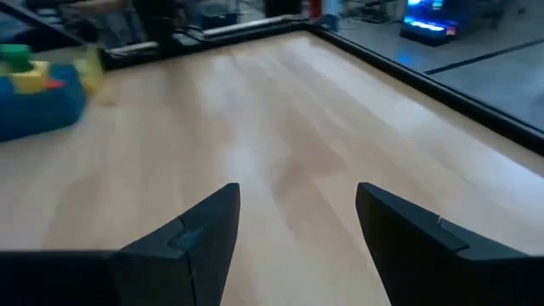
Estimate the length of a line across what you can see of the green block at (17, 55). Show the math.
Physical size ≈ 3.8 cm
Endpoints: (17, 45), (17, 72)
Apparent size = 72 − 45 = 27 px
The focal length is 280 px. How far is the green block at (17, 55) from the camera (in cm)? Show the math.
Depth = focal length × physical size / apparent size = 280 × 3.8 / 27 = 39.4 cm
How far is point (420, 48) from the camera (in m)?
2.419
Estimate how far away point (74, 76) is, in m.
0.459
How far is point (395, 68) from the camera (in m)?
0.466
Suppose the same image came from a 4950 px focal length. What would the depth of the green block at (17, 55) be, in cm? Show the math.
Depth = focal length × physical size / apparent size = 4950 × 3.8 / 27 = 696.7 cm
